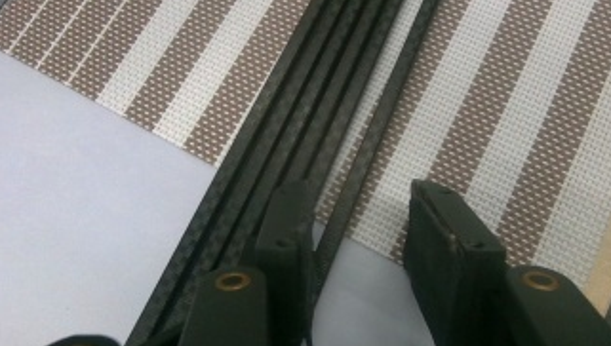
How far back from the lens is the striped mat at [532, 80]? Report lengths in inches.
approximately 4.8 in

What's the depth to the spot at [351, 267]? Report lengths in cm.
approximately 11.3 cm

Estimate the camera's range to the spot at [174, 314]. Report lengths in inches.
approximately 3.9 in

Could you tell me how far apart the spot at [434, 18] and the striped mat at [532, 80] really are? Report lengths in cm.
approximately 3.5 cm

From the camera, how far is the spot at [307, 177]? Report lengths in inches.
approximately 4.6 in

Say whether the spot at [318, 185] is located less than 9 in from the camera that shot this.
yes

